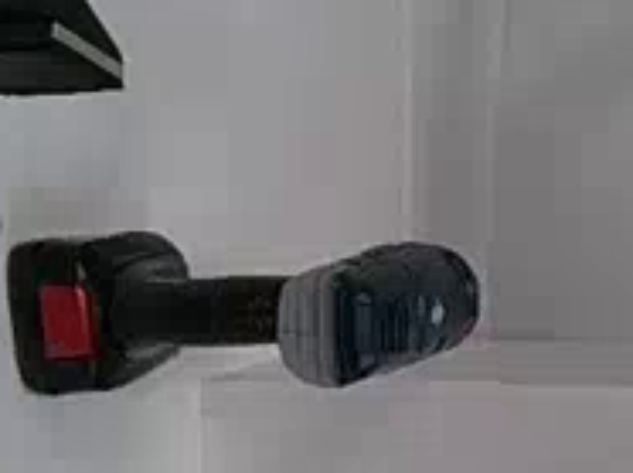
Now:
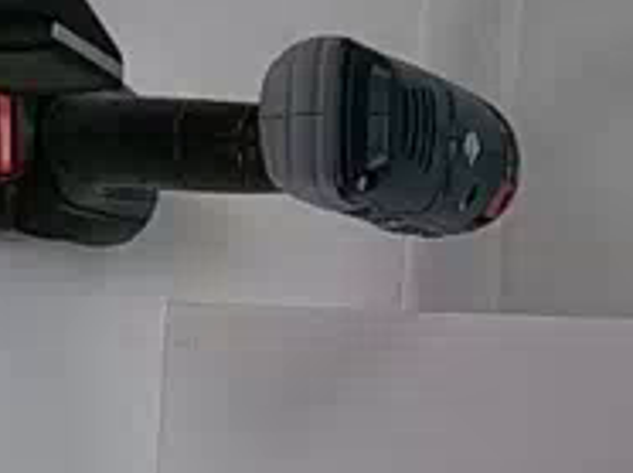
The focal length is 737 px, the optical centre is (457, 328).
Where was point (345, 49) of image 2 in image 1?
[336, 289]
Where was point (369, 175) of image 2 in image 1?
[361, 371]
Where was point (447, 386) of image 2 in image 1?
[436, 443]
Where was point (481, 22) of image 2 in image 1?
[463, 24]
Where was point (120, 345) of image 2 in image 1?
[168, 427]
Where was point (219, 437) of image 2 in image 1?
out of view
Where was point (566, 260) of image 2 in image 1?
[553, 252]
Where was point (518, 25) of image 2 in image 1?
[499, 26]
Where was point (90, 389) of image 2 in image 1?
[149, 470]
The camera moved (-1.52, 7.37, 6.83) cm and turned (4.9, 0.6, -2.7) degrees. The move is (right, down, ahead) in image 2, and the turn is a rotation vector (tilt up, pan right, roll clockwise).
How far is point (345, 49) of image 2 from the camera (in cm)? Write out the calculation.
Match in image 1: (336, 289)
Lens distortion: small
With the camera's turn undone = (336, 289) rotated by (-4.9, -0.6, 2.7) degrees = (329, 346)
Shift in y = 346 - 49 = 297 px
Pixels from centre = 346 - 328 = 18 px
Depth = (focal length · move down - pixels from centre · move ahead) / shift = (737 · 7.37 - 18 · 6.83) / 297 = (5431.69 - 122.94) / 297 = 5308.75 / 297 = 17.9 cm
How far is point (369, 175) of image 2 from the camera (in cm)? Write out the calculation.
Match in image 1: (361, 371)
Lens distortion: small
With the camera's turn undone = (361, 371) rotated by (-4.9, -0.6, 2.7) degrees = (349, 430)
Shift in y = 430 - 175 = 255 px
Pixels from centre = 430 - 328 = 102 px
Depth = (focal length · move down - pixels from centre · move ahead) / shift = (737 · 7.37 - 102 · 6.83) / 255 = (5431.69 - 696.66) / 255 = 4735.03 / 255 = 18.6 cm
